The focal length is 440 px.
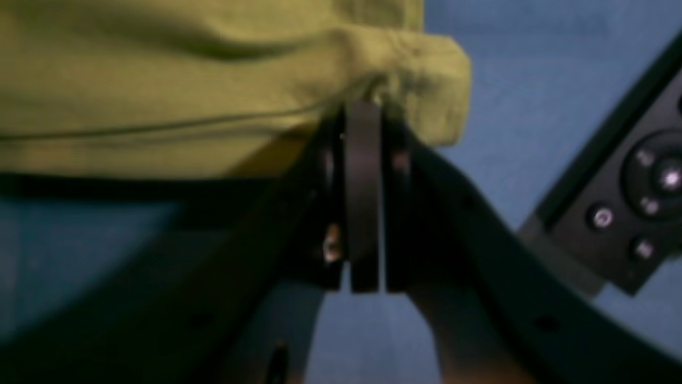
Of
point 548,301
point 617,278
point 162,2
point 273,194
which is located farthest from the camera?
point 617,278

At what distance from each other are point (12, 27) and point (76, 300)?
0.284 feet

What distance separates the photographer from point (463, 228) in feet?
0.239

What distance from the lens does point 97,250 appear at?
0.150m

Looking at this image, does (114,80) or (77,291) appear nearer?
(114,80)

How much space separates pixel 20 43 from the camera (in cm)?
12.0

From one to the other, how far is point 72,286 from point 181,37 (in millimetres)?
93

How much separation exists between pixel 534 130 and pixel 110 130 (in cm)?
12.8

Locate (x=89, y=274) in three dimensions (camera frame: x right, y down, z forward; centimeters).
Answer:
(-8.2, 2.6, 15.3)

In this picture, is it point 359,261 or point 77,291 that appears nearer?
point 359,261

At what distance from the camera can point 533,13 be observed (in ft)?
0.438

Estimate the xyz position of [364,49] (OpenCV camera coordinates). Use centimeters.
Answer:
(0.7, -3.9, 11.5)

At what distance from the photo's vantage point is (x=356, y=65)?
0.116m

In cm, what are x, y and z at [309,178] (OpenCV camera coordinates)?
(-0.6, -0.3, 9.0)

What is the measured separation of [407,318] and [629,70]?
112 mm

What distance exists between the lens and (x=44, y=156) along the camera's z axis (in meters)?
0.127

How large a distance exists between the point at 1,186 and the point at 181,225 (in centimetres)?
6.1

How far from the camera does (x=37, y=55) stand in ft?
0.394

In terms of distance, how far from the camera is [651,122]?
13.0 cm

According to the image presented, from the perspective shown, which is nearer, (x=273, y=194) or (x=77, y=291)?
(x=273, y=194)

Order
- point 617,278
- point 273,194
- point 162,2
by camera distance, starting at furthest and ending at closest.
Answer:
point 617,278 → point 162,2 → point 273,194

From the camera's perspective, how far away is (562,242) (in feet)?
0.459

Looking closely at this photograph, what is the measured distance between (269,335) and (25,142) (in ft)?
0.333
